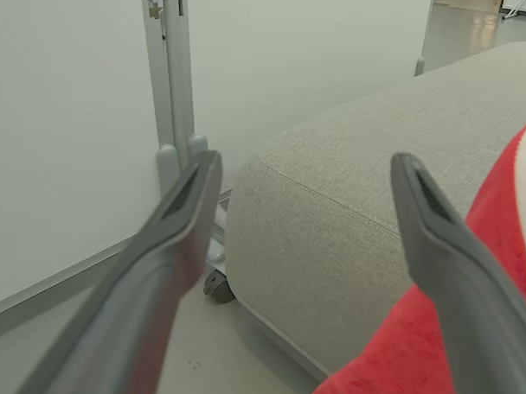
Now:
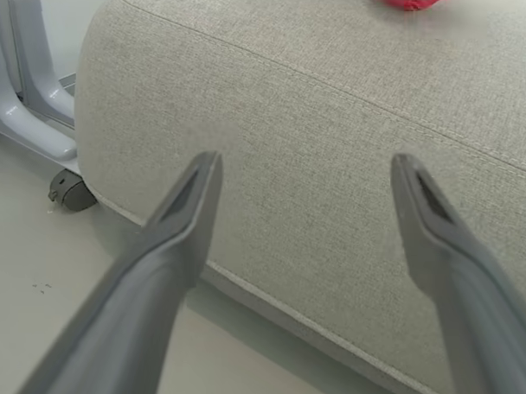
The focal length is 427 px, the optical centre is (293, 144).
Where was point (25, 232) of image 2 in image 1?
[186, 318]
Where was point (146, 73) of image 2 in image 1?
[271, 214]
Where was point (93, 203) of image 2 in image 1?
[232, 299]
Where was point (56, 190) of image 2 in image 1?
[209, 286]
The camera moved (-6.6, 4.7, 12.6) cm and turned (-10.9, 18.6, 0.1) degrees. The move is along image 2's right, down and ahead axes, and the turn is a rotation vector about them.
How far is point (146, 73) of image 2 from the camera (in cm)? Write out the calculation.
Same point in image 1: (271, 214)
Lens distortion: small
With the camera's turn undone = (271, 214) rotated by (10.9, -18.6, -0.1) degrees = (125, 134)
Disparity in y = 134 - 73 = 61 px
Pixels from centre = 134 - 144 = -10 px
Depth = (focal length × move down - pixels from centre × move ahead) / disparity = (427 × 4.7 - (-10) × 12.6) / 61 = (2006.9 - (-126)) / 61 = 2132.9 / 61 = 35.0 cm
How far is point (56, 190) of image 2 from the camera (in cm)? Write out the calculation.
Same point in image 1: (209, 286)
Lens distortion: small
With the camera's turn undone = (209, 286) rotated by (10.9, -18.6, -0.1) degrees = (57, 212)
Disparity in y = 212 - 190 = 22 px
Pixels from centre = 212 - 144 = 68 px
Depth = (focal length × move down - pixels from centre × move ahead) / disparity = (427 × 4.7 - 68 × 12.6) / 22 = (2006.9 - 856.8) / 22 = 1150.1 / 22 = 52.3 cm
